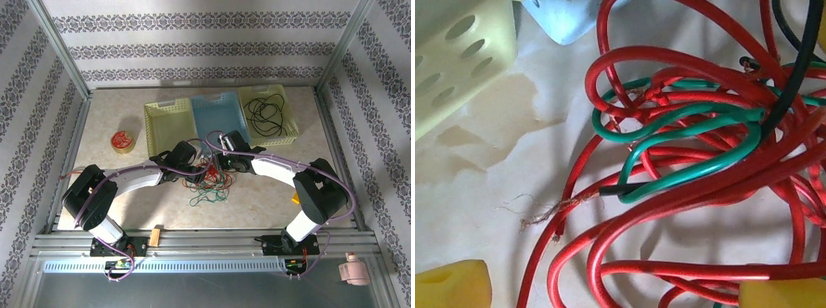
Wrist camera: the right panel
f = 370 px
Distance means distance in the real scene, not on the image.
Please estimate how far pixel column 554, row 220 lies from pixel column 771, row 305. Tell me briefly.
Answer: My estimate is 7.6cm.
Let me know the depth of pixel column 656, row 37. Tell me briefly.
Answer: Maybe 14.7cm.
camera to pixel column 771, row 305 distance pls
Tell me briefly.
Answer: 8.0cm.
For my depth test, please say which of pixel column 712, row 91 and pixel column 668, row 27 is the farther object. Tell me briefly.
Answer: Pixel column 668, row 27 is more distant.
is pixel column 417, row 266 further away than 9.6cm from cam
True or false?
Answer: true
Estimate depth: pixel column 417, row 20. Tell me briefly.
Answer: I'd say 5.2cm.
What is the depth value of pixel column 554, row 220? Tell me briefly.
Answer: 13.0cm or so.
